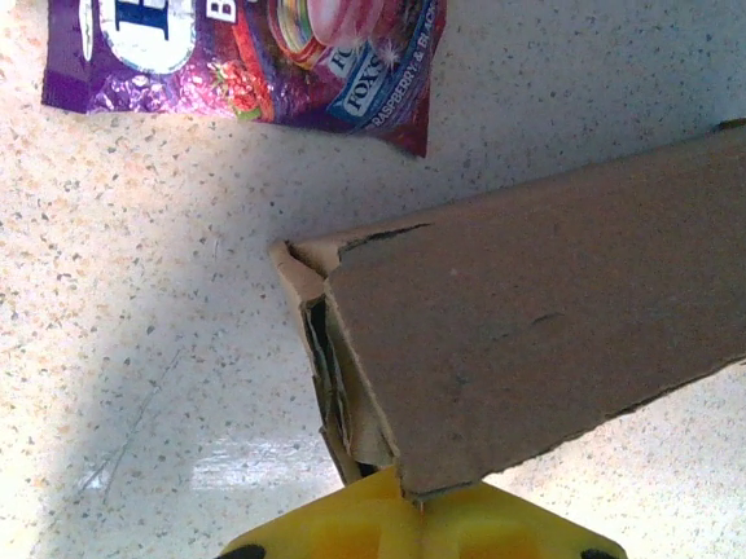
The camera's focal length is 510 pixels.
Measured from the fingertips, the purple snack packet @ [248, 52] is 0.180 m away.
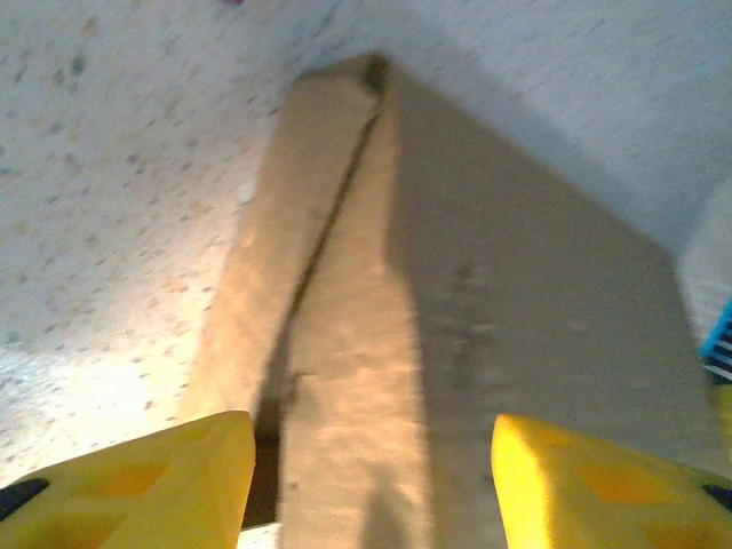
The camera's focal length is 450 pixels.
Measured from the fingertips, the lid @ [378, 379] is 0.029 m away.
